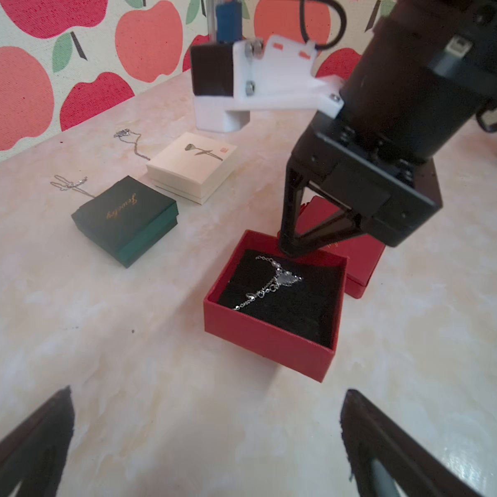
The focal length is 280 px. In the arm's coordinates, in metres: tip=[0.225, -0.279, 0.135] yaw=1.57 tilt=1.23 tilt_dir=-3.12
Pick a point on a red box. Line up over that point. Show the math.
Red box: pixel (265, 338)
Going straight down, the gripper lands at: (223, 461)
Offset right in the image ≈ 0.029 m
Offset up in the image ≈ 0.046 m
Image right, in the arm's axes = (cos(yaw), sin(yaw)) = (cos(1.57), sin(1.57)) = (0.001, 1.000)
Image up, in the arm's axes = (-sin(yaw), cos(yaw)) = (-1.000, 0.001)
Move = offset right × image right + offset up × image up = 0.029 × (0.001, 1.000) + 0.046 × (-1.000, 0.001) = (-0.046, 0.029) m
Goal = tip + move = (0.225, -0.279) + (-0.046, 0.029) = (0.179, -0.250) m
Length of the move = √((-0.046)² + 0.029²) = 0.054 m
Lined up already (within 0.02 m)? 0.054 ≥ 0.02, so no
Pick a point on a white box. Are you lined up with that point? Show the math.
White box: pixel (190, 168)
Going straight down, the gripper lands at: (223, 461)
Offset right in the image ≈ -0.028 m
Offset up in the image ≈ 0.272 m
Image right, in the arm's axes = (cos(yaw), sin(yaw)) = (cos(1.57), sin(1.57)) = (0.001, 1.000)
Image up, in the arm's axes = (-sin(yaw), cos(yaw)) = (-1.000, 0.001)
Move = offset right × image right + offset up × image up = -0.028 × (0.001, 1.000) + 0.272 × (-1.000, 0.001) = (-0.272, -0.028) m
Goal = tip + move = (0.225, -0.279) + (-0.272, -0.028) = (-0.047, -0.307) m
Length of the move = √((-0.272)² + (-0.028)²) = 0.273 m
Lined up (within 0.02 m)? 0.273 ≥ 0.02, so no
